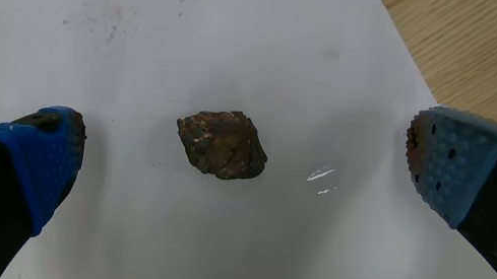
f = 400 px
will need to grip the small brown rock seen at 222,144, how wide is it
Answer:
Something like 0.022 metres.
